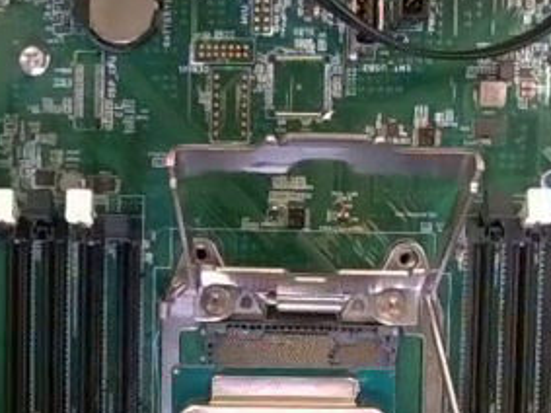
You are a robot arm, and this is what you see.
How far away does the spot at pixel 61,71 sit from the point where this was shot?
Around 0.211 m.
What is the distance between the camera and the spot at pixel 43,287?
Estimated at 0.206 m.
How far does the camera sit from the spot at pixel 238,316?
The spot at pixel 238,316 sits about 0.206 m away.
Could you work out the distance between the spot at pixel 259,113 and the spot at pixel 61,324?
Straight line: 0.079 m.
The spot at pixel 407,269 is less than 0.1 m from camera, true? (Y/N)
N
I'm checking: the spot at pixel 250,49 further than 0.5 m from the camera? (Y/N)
N
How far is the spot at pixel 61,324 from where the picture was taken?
It's roughly 0.205 m from the lens.
